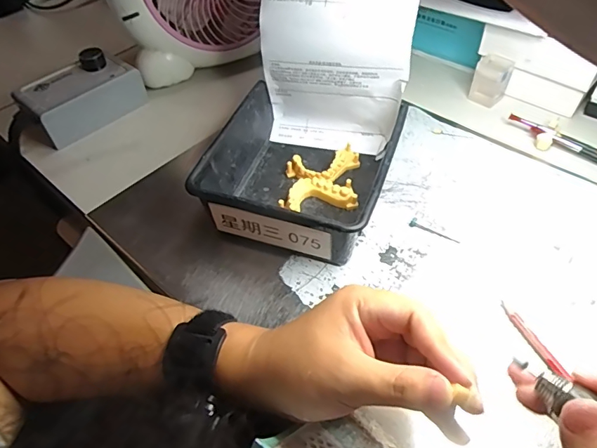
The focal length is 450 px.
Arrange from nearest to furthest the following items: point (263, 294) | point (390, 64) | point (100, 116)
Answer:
point (263, 294)
point (390, 64)
point (100, 116)

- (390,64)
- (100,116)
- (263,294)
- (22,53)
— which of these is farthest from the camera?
(22,53)

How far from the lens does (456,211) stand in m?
0.444

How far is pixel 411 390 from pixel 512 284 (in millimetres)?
194

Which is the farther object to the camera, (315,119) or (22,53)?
(22,53)

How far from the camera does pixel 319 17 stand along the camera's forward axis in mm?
424

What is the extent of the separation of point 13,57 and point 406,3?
0.671m

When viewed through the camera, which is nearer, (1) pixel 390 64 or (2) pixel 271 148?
(1) pixel 390 64

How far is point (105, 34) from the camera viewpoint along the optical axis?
35.15 inches

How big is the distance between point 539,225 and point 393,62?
20.6 cm

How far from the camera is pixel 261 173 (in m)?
0.487

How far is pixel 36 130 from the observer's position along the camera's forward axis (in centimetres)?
51.1

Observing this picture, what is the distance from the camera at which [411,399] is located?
0.232 meters

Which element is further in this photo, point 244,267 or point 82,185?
point 82,185

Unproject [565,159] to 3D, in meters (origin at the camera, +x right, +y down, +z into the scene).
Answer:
(0.287, -0.069, 0.483)

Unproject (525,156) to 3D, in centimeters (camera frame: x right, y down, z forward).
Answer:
(25.2, -7.5, 49.8)

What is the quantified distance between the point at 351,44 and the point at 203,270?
25.4cm

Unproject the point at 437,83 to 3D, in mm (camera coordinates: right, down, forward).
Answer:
(181, -182, 585)

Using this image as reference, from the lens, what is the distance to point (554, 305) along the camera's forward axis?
367 mm

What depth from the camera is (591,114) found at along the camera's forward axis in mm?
531

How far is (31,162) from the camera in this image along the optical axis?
1.699 ft

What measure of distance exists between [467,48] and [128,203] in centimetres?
48.9

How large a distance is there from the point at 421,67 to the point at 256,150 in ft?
0.888
